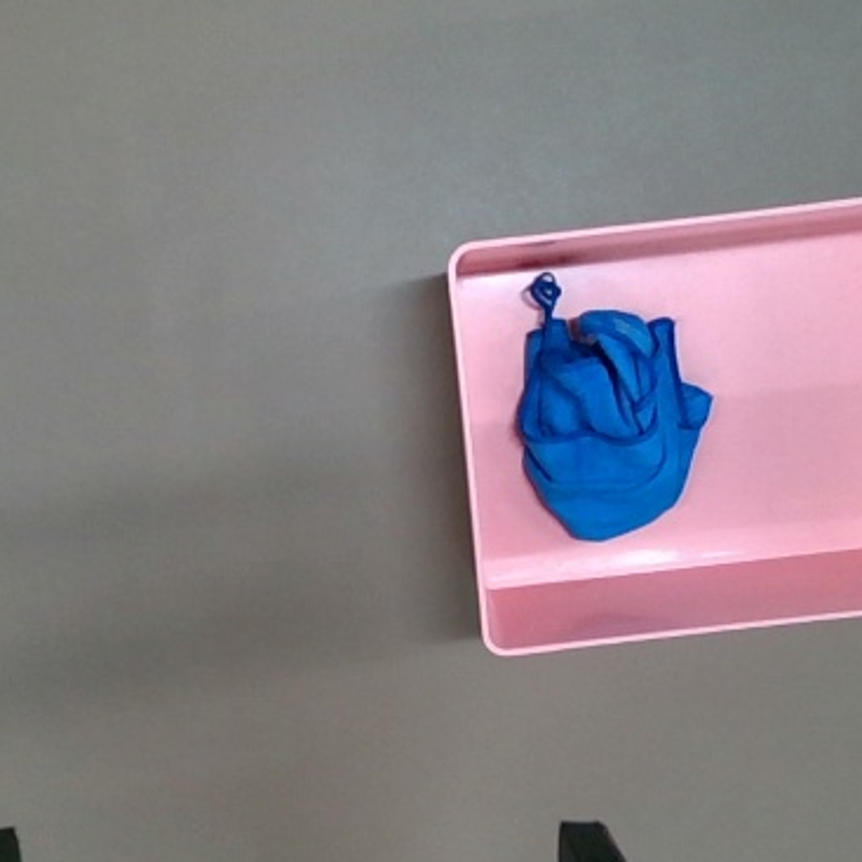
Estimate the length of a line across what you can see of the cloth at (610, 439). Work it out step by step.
True size: about 15.0 cm
Opposite edges: (601, 538), (623, 314)
Size in pixels = sqrt((623 - 601)^2 + (538 - 314)^2) = 225 px
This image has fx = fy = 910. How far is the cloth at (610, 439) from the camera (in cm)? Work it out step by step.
Distance = focal length * true size / size in pixels = 910 * 15.0 / 225 = 60.7 cm
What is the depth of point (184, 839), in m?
0.686
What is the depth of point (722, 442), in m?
0.617
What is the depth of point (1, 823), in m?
0.686
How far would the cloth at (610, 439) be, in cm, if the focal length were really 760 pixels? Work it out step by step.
Distance = focal length * true size / size in pixels = 760 * 15.0 / 225 = 50.7 cm
